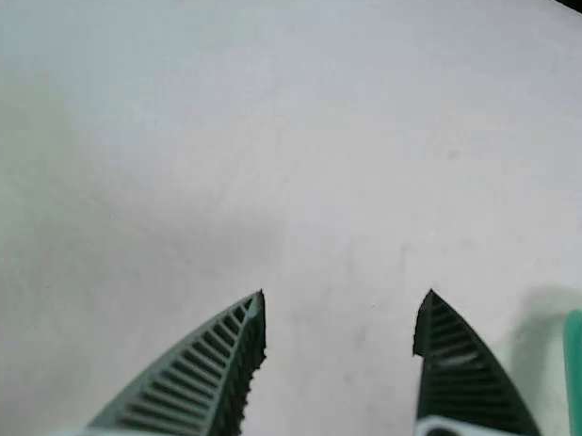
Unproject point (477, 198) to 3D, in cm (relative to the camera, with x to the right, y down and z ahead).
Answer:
(10.0, -1.1, 22.8)

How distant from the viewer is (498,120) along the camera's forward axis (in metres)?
0.249

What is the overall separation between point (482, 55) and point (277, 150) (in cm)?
14.8

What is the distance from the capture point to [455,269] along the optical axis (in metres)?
0.211

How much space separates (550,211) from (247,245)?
0.164 meters

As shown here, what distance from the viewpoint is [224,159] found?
0.722ft

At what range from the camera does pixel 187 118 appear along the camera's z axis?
22.7cm

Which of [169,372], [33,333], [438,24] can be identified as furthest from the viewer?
[438,24]

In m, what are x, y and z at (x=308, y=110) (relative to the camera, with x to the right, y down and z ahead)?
(0.010, -0.060, 0.237)

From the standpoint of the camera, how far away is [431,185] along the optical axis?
0.749 feet

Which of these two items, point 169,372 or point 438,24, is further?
point 438,24

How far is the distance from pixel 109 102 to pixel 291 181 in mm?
104

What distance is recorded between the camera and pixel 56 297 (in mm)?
186

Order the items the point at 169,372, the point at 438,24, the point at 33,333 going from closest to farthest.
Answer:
the point at 169,372 < the point at 33,333 < the point at 438,24

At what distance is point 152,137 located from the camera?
0.220 meters

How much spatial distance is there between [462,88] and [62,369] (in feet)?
0.833

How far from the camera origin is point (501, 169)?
9.33 inches

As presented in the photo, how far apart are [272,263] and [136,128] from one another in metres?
0.100

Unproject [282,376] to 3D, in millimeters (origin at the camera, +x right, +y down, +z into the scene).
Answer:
(-4, 69, 184)

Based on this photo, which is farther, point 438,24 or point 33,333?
point 438,24

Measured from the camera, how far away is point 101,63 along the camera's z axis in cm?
23.3

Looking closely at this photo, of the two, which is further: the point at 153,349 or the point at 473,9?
the point at 473,9

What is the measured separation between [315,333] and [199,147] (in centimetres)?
11.1
